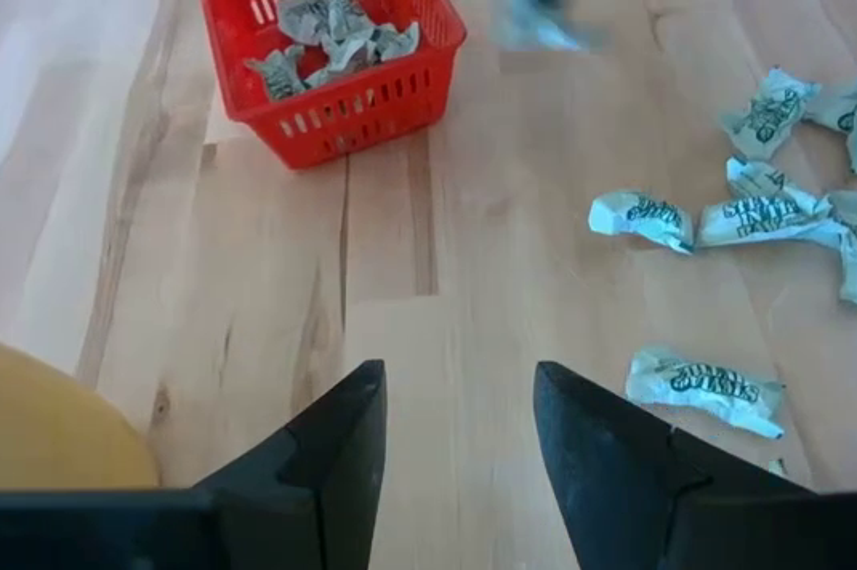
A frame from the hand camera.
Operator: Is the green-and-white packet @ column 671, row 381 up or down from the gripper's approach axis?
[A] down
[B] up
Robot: [A] down
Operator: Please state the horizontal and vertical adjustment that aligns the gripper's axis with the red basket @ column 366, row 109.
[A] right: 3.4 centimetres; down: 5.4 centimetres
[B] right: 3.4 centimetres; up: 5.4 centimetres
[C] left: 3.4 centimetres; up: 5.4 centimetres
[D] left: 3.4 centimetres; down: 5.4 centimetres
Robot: [C] left: 3.4 centimetres; up: 5.4 centimetres
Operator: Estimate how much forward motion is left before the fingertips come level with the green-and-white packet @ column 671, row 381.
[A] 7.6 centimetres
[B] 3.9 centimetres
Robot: [A] 7.6 centimetres
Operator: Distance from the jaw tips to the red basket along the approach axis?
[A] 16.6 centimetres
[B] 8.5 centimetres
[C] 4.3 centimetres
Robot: [A] 16.6 centimetres
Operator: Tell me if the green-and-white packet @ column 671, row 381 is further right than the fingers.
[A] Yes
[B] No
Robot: [A] Yes
